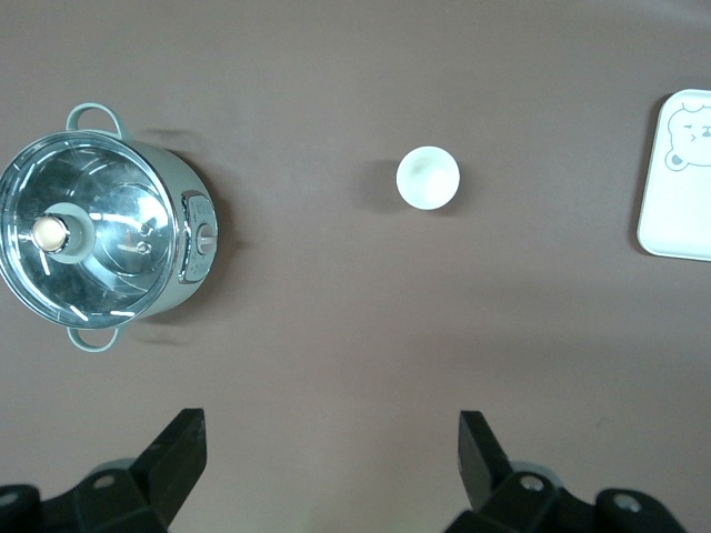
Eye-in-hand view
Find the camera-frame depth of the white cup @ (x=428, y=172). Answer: 56.1 cm
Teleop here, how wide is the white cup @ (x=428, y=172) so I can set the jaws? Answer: 7.8 cm
